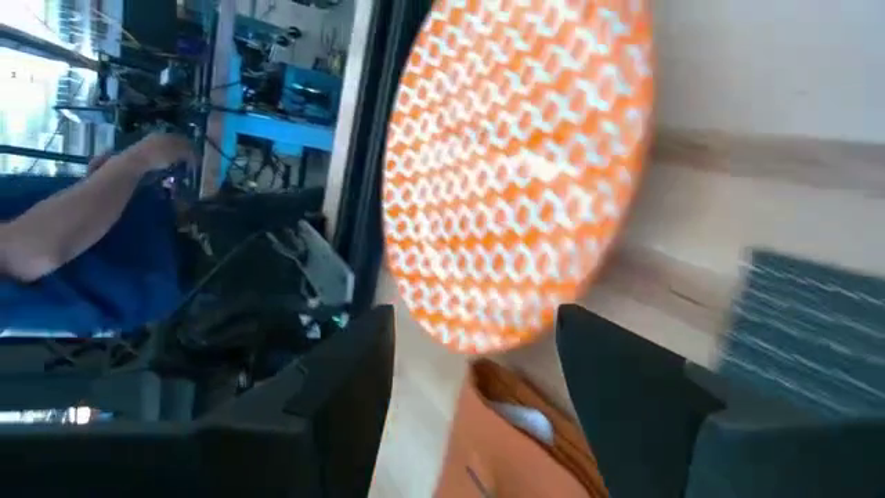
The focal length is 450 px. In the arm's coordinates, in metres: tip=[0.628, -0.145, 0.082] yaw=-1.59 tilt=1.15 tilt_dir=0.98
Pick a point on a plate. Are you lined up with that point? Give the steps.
Plate: at (519, 180)
Going straight down, the gripper lands at: (699, 322)
Gap right in the image ≈ -0.082 m
Gap up in the image ≈ 0.070 m
Image right, in the arm's axes = (cos(yaw), sin(yaw)) = (cos(-1.59), sin(-1.59)) = (-0.019, -1.000)
Image up, in the arm's axes = (-sin(yaw), cos(yaw)) = (1.000, -0.019)
Move = gap right × image right + gap up × image up = -0.082 × (-0.019, -1.000) + 0.070 × (1.000, -0.019) = (0.072, 0.081) m
New position = tip + move = (0.628, -0.145) + (0.072, 0.081) = (0.700, -0.064) m
Distance to move = √(0.072² + 0.081²) = 0.108 m
Lined up (within 0.02 m)? 0.108 ≥ 0.02, so no
